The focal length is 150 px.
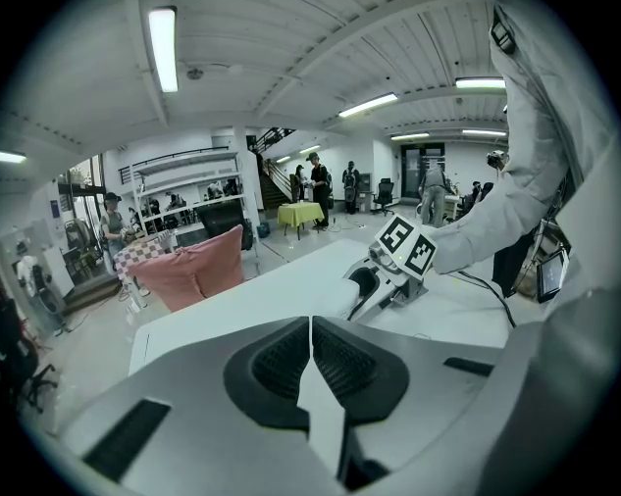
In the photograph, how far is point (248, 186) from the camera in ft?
10.094

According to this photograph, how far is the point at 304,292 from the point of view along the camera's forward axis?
0.378 meters

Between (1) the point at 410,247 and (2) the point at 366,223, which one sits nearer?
(1) the point at 410,247

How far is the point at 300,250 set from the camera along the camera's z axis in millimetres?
2751

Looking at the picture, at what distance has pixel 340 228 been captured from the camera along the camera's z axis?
3709mm

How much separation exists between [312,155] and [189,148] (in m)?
7.188

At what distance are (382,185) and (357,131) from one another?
6.846 feet

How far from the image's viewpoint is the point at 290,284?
0.409 m

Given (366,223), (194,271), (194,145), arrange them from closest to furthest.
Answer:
(194,271), (366,223), (194,145)

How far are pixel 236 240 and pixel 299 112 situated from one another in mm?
4137

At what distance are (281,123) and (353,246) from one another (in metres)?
4.216

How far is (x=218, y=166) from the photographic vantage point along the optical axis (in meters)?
6.566

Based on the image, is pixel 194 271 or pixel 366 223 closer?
pixel 194 271

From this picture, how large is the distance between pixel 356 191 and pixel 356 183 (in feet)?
0.924

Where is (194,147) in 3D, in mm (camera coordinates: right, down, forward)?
(-5950, -5097, 5564)

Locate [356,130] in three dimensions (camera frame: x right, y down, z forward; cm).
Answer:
(159.6, -404.6, 420.3)

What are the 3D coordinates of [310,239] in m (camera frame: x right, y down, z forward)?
(0.000, -0.181, 3.197)

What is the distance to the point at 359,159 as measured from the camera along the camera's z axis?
4.609 metres

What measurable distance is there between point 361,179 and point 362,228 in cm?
243.6

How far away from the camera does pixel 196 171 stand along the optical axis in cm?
606.7

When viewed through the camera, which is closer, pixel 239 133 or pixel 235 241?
pixel 235 241

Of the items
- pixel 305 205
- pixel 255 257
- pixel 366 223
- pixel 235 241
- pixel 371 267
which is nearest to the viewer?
pixel 371 267

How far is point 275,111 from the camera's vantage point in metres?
2.810
